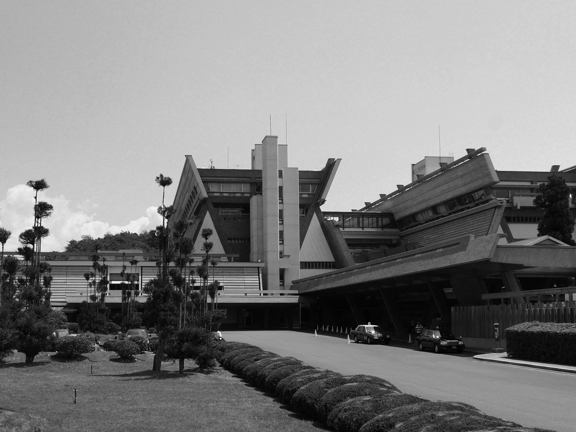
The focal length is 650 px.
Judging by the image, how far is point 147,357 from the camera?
3466 cm

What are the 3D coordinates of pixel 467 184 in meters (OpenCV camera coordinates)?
(20.06, -3.55, 74.07)

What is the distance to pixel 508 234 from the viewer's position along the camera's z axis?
237 feet

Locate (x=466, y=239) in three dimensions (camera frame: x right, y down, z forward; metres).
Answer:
(10.36, 1.35, 38.42)

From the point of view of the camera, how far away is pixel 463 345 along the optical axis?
38.2 metres

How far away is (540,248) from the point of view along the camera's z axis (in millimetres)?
36402

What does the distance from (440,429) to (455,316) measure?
3383 centimetres

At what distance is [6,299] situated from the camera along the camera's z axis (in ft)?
80.4

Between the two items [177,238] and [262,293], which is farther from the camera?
[262,293]

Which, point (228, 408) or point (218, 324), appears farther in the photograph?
point (218, 324)

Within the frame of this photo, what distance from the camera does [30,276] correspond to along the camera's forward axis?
4122 centimetres

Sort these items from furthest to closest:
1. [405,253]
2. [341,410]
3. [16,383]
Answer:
[405,253], [16,383], [341,410]

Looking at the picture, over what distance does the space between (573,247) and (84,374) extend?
86.9ft

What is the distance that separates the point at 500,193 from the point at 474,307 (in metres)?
42.1

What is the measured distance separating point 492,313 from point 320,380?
24787mm

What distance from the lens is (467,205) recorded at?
7584 centimetres

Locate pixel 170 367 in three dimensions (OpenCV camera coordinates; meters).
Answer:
(-5.37, 6.92, 29.21)

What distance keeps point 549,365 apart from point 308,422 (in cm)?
1701

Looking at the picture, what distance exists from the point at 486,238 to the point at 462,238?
8.82ft

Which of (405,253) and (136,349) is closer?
(136,349)

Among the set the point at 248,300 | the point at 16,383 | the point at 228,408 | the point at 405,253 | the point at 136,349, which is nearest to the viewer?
the point at 228,408

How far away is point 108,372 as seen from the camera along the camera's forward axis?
2736 cm

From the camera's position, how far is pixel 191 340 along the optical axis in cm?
2602
